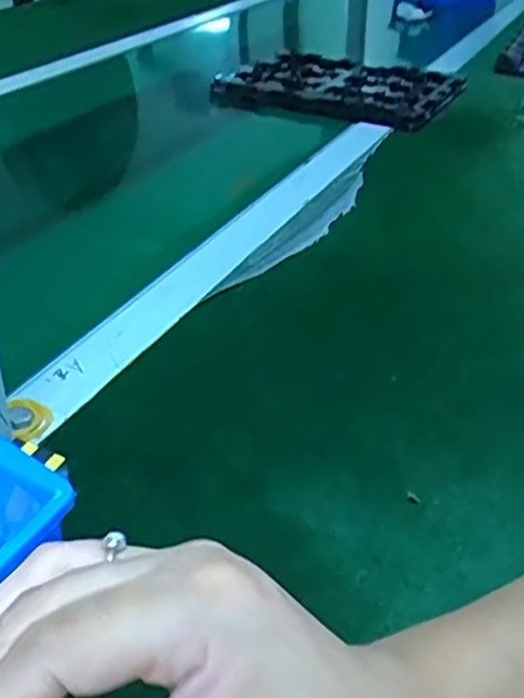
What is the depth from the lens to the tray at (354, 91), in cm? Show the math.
Edge pixels: (217, 75), (447, 105)
Real span across the view: about 29.2 cm
Span in the image = sqrt((447 - 217)^2 + (105 - 75)^2) = 232 px
Focal length: about 730 px
Depth = focal length * real span / span in the image = 730 * 29.2 / 232 = 91.9 cm
